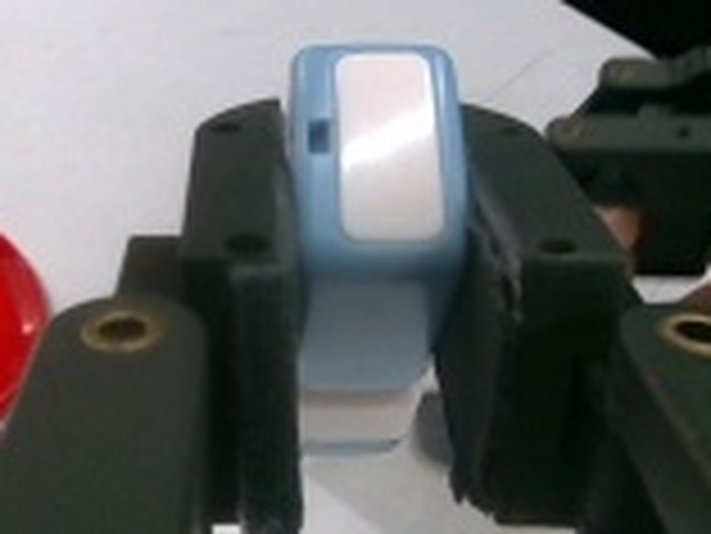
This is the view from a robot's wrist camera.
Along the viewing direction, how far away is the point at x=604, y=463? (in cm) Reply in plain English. Roughly 8.4 centimeters from the viewpoint.
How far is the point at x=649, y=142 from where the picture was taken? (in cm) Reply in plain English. Looks like 21.0 centimeters.
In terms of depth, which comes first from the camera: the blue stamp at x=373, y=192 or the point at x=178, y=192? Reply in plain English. The blue stamp at x=373, y=192 sits closer.
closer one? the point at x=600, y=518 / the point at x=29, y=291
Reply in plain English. That's the point at x=600, y=518.
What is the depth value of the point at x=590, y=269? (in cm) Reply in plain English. It's roughly 8.4 centimeters from the lens.
